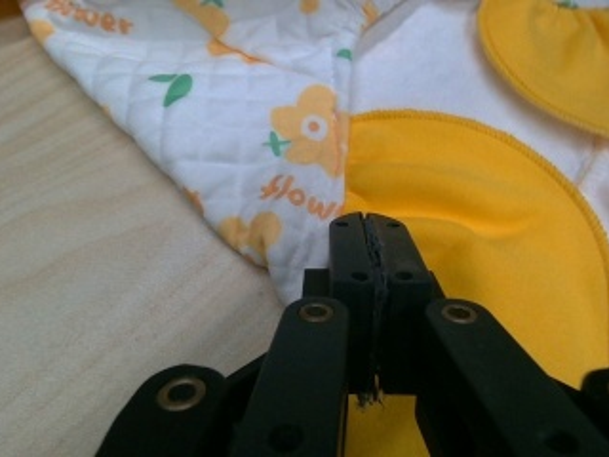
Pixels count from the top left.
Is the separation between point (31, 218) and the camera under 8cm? no
